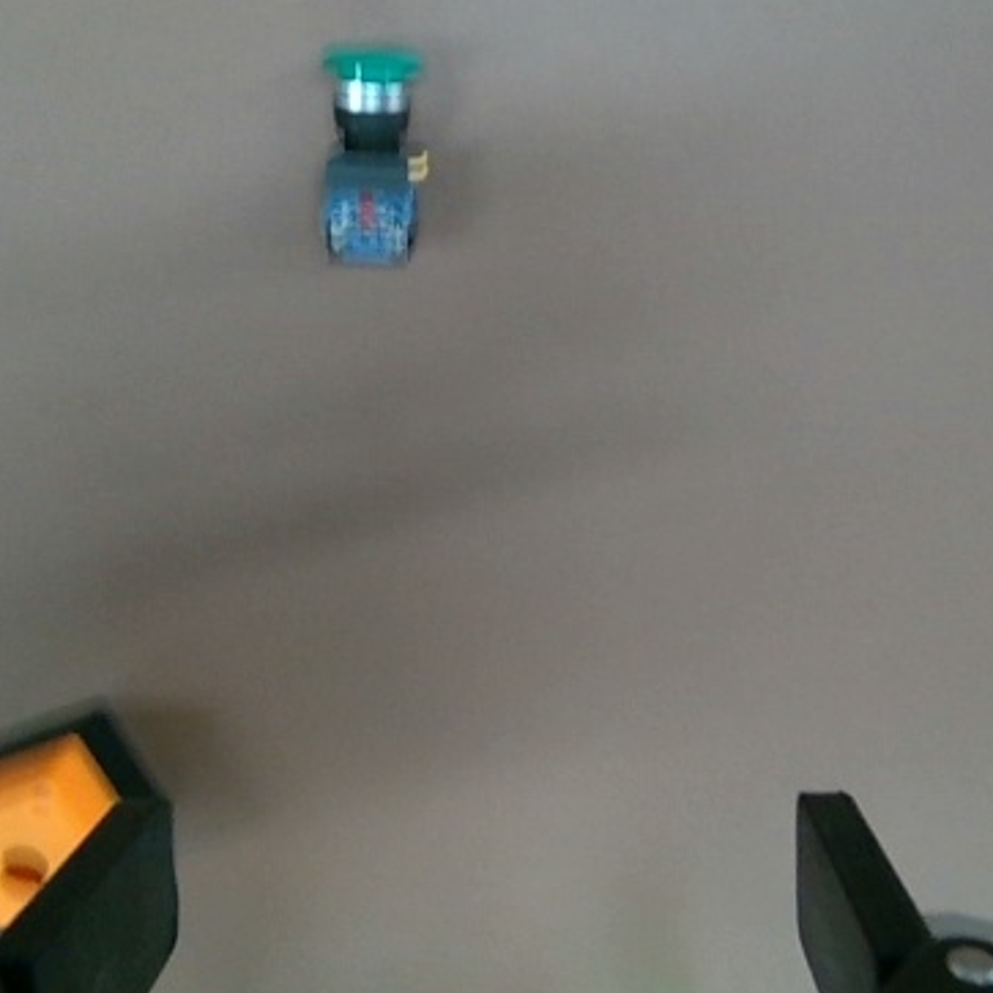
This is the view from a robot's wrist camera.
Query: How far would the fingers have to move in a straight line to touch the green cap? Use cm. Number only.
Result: 32.4
